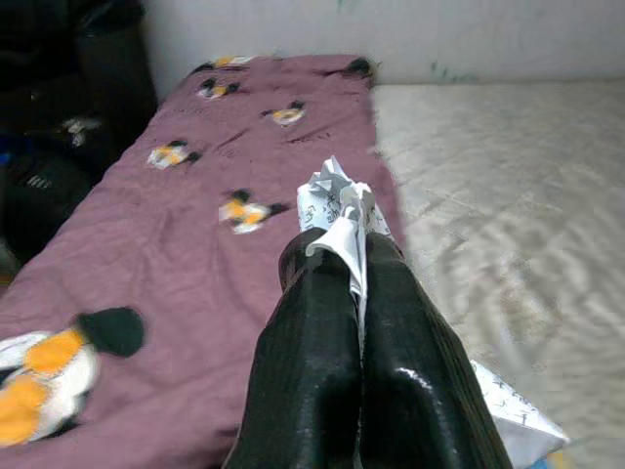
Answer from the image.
1. Going by depth from the camera, is the surface at (128, 291) the nearer one relative to the surface at (316, 101)? Answer yes or no.
Yes.
2. What's the range from the camera to the surface at (526, 291)?
56.6 centimeters.
3. If I'm looking through this camera, how far away is the surface at (83, 408)?
42.1 centimeters.
